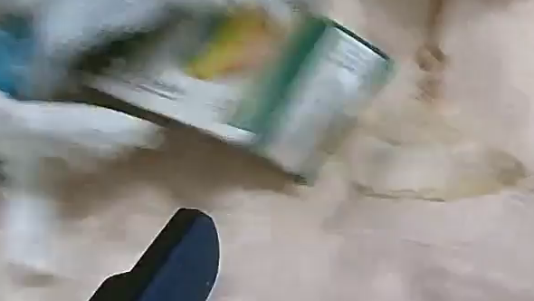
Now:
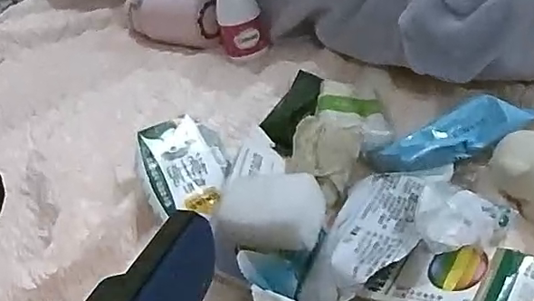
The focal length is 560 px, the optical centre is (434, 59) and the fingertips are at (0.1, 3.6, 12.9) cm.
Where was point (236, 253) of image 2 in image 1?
out of view
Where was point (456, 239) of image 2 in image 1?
out of view
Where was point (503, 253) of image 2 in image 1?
[311, 24]
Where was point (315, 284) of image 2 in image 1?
[30, 66]
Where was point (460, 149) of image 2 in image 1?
out of view
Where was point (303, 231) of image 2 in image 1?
out of view
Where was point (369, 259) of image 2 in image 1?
[96, 25]
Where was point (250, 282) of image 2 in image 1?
out of view
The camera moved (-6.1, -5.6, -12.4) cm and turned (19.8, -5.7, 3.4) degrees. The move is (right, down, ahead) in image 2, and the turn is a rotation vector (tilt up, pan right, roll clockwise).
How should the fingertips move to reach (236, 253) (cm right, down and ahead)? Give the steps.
Same point in image 1: out of view, so can't triangulate
Depth: about 30.9 cm
Right of the camera: about -12.0 cm
Down from the camera: about 11.7 cm
From the fingertips = (right, down, depth) - fingertips = (-12.0, 11.7, 30.9) - (0.1, 3.6, 12.9) = (-12.1, 8.1, 18.0) cm
Between the fingers? no
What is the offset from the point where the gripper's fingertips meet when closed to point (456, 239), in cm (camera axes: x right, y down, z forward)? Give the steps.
Same point in image 1: out of view, so can't triangulate
Depth: about 29.8 cm
Right of the camera: about 1.2 cm
Down from the camera: about 9.9 cm
From the fingertips = (right, down, depth) - fingertips = (1.2, 9.9, 29.8) - (0.1, 3.6, 12.9) = (1.1, 6.3, 16.9) cm
Between the fingers? no
